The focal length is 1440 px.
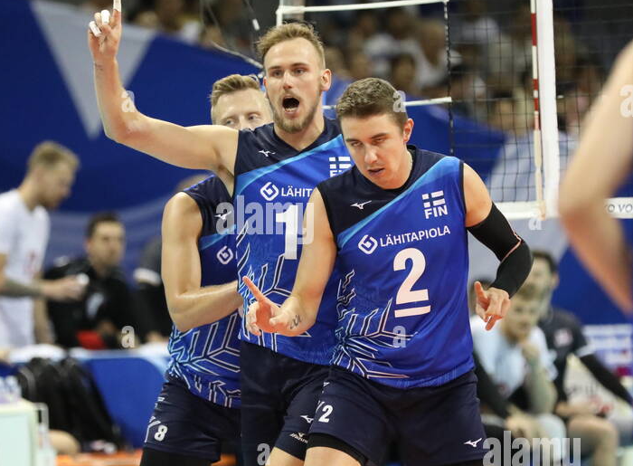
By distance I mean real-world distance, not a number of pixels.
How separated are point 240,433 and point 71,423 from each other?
3.35 m

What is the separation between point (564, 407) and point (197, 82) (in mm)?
3789

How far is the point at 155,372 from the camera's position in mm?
9304

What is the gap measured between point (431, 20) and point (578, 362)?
5.94 m

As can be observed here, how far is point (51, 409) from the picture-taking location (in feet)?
30.1

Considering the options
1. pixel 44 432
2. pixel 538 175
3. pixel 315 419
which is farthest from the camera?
pixel 44 432

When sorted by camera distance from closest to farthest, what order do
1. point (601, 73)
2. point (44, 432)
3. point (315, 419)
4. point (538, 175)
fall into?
point (315, 419), point (538, 175), point (44, 432), point (601, 73)

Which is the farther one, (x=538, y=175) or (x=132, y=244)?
(x=132, y=244)

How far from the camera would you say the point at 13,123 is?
11239 millimetres

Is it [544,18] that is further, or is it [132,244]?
[132,244]

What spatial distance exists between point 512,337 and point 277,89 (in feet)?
14.9

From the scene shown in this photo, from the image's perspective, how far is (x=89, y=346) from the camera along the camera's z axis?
9936 mm

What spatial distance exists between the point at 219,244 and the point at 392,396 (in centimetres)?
120

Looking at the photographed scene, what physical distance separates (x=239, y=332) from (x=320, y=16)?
8.31 metres

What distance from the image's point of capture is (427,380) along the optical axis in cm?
569

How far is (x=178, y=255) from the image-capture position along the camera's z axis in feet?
20.5

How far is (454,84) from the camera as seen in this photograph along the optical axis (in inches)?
488

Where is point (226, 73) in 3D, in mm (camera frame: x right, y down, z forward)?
(-703, -1242, 11268)

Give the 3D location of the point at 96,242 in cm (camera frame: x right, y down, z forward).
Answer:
(-151, 6, 984)

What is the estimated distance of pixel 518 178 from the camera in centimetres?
1067

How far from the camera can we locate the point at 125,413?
9.40 metres

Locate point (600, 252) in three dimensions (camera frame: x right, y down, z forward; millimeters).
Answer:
(687, 46, 3513)

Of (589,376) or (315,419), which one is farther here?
(589,376)
